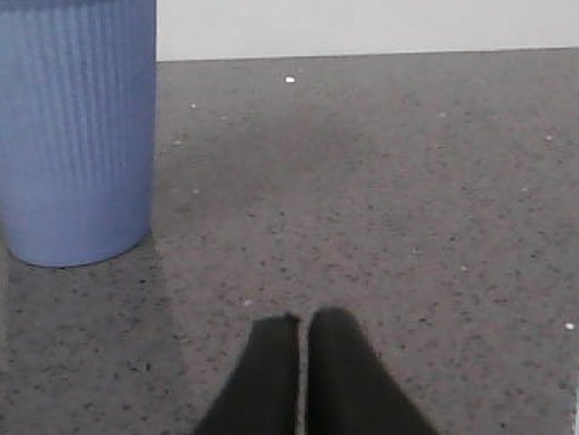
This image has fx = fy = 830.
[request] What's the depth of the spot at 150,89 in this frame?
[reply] 31.2 centimetres.
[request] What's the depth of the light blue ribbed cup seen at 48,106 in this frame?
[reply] 28.1 centimetres.
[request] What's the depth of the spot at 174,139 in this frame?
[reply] 44.0 centimetres.
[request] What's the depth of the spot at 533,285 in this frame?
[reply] 30.2 centimetres.
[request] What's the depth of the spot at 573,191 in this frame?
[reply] 37.0 centimetres.
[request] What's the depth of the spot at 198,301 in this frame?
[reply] 29.8 centimetres.
